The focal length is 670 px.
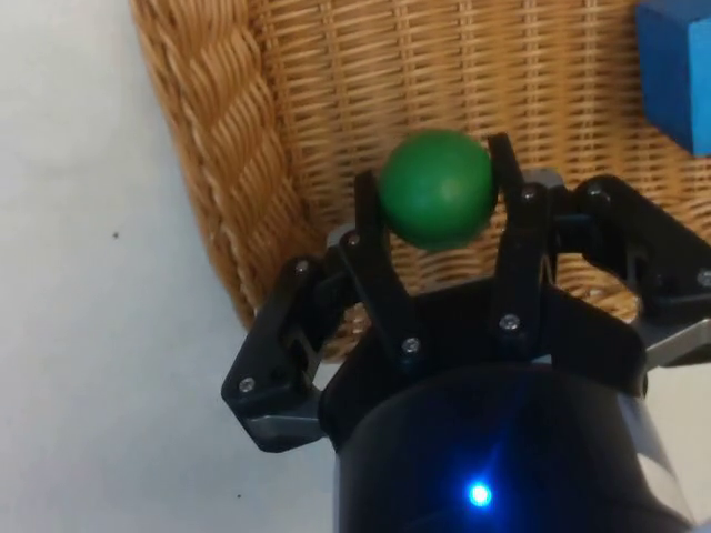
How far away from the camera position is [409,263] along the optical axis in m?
0.319

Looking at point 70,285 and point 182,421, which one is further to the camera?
point 182,421

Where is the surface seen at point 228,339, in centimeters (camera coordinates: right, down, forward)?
(-7.1, 3.3, 36.9)

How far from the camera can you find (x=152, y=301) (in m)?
0.358

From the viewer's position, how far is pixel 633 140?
302 mm

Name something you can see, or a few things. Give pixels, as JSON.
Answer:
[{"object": "green ball", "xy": [437, 189]}]

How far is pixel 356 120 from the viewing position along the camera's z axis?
29.6 cm

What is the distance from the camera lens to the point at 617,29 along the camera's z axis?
280 millimetres

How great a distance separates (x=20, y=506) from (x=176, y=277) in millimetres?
205

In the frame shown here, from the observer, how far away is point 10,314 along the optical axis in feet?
1.191

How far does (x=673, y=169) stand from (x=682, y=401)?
0.147m

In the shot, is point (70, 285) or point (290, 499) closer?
point (70, 285)

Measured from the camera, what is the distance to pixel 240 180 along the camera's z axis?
27.7 centimetres

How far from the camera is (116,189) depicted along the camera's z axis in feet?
1.077

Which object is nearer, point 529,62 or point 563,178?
point 529,62

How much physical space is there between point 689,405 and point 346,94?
26.3 centimetres

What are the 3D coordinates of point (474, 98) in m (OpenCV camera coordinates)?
(0.050, -0.078, 0.292)

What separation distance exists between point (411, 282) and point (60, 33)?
188mm
